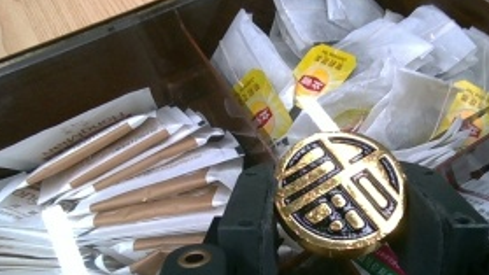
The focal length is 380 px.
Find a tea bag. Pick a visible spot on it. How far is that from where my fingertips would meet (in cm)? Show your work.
Where the fingertips would meet: at (332, 193), depth ≈ 11.2 cm
Tea bag: at (402, 121), depth ≈ 15.1 cm
Ahead = object depth − fingertip depth = 15.1 − 11.2 = 3.9 cm
Right of the fingertips ≈ 3.1 cm
Down from the fingertips ≈ -2.6 cm
Straight-line distance = √(ahead² + right² + down²) = √(3.9² + 3.1² + (-2.6)²) = 5.6 cm
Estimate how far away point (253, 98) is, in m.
0.165
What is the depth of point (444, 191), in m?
0.083
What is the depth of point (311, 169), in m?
0.095
